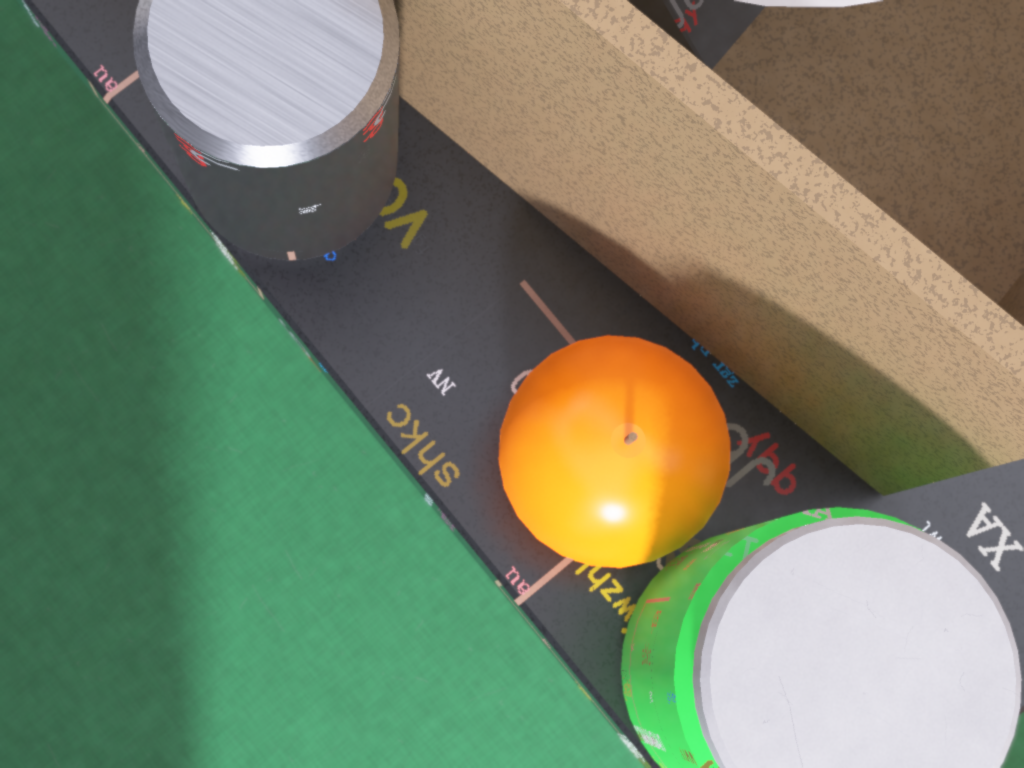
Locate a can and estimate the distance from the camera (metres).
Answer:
[277,114], 0.444 metres

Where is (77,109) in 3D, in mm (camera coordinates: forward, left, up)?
(1370, 330, 208)

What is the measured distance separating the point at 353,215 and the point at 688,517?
131 mm

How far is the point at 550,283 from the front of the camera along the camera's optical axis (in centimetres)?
56.7

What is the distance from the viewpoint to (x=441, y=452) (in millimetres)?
558

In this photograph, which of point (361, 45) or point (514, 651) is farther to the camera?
point (514, 651)

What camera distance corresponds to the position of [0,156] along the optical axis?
4.466ft

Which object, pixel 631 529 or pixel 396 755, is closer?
pixel 631 529

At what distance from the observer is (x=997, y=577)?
0.564 m

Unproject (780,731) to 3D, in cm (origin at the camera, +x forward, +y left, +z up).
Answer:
(42.6, -6.3, -8.2)

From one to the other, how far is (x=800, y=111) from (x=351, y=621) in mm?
827

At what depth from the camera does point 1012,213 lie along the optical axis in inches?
22.74

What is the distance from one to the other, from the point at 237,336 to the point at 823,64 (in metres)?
0.836

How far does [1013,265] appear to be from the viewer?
1.887 ft

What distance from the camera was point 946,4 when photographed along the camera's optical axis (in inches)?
23.05

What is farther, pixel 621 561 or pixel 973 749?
pixel 621 561

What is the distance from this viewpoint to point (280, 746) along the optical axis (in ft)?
4.321

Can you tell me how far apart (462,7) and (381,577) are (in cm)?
91.9
